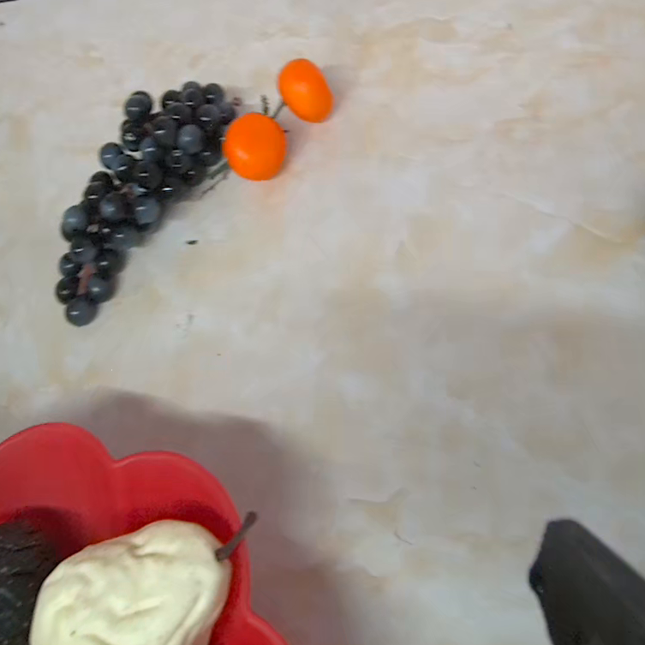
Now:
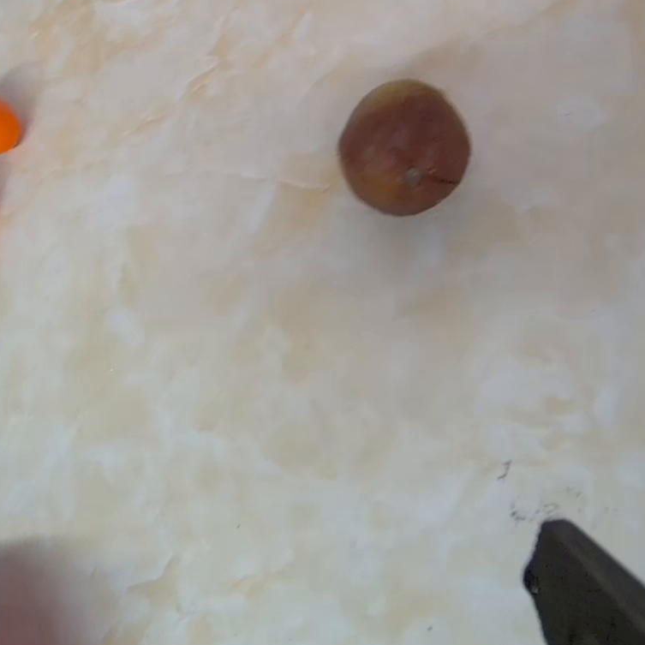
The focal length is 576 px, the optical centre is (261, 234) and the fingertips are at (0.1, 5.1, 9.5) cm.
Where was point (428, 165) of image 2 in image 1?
out of view
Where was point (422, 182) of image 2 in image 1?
out of view
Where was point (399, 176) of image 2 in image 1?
out of view
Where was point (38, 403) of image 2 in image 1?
[294, 322]
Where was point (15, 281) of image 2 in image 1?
[294, 222]
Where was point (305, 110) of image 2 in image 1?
[612, 175]
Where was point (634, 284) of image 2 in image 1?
out of view
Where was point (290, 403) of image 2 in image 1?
[550, 403]
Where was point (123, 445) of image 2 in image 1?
[370, 382]
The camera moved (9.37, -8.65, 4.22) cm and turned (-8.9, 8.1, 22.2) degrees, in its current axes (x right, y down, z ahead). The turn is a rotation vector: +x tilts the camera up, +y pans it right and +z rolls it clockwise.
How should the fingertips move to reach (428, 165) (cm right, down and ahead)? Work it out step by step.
Same point in image 1: out of view, so can't triangulate
Estimated depth ≈ 22.1 cm
Right of the camera = (x - centre x) * depth / focal length = (428 - 261) * 22.1 / 576 = 6.4 cm
Down from the camera = (y - centre y) * depth / focal length = (165 - 234) * 22.1 / 576 = -2.6 cm
Offset = (right, down, depth) - fingertips = (6.4, -2.6, 22.1) - (0.1, 5.1, 9.5) = (6.3, -7.7, 12.6) cm
Between the fingers? no
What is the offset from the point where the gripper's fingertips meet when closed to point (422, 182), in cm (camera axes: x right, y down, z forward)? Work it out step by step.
Same point in image 1: out of view, so can't triangulate
Estimated depth ≈ 22.4 cm
Right of the camera = (x - centre x) * depth / focal length = (422 - 261) * 22.4 / 576 = 6.3 cm
Down from the camera = (y - centre y) * depth / focal length = (182 - 234) * 22.4 / 576 = -2.0 cm
Offset = (right, down, depth) - fingertips = (6.3, -2.0, 22.4) - (0.1, 5.1, 9.5) = (6.2, -7.1, 12.9) cm
Between the fingers? no
